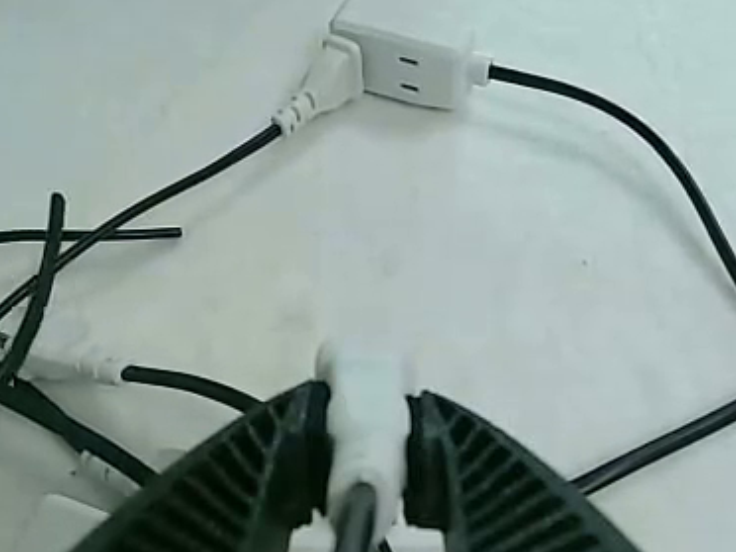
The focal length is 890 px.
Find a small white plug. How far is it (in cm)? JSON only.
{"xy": [333, 82], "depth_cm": 28.7}
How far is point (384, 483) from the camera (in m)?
0.119
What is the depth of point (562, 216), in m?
0.284
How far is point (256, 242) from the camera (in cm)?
28.2
